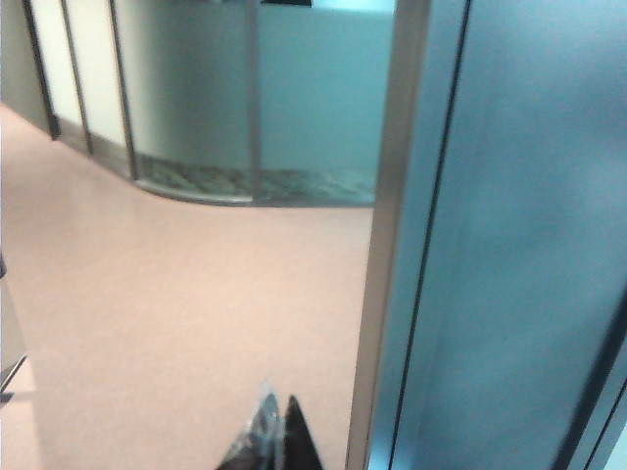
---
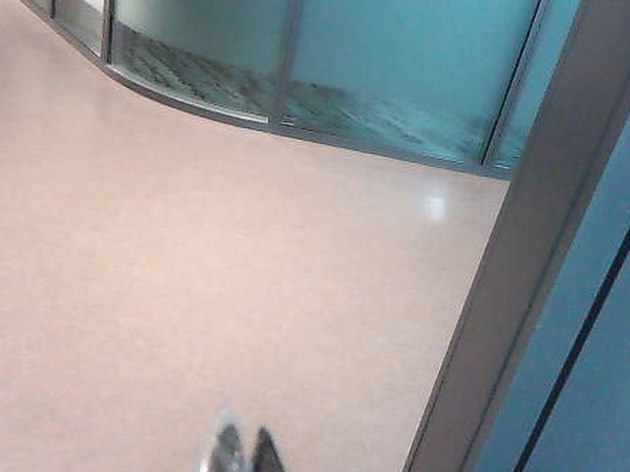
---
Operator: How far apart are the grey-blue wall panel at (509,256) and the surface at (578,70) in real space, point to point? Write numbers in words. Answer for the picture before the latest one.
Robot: sixteen centimetres
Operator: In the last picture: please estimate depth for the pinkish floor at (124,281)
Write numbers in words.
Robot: one hundred sixty-six centimetres
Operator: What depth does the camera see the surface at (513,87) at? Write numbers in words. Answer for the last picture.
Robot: two hundred seventy-four centimetres
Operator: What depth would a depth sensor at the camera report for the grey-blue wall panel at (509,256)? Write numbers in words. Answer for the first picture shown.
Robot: forty centimetres
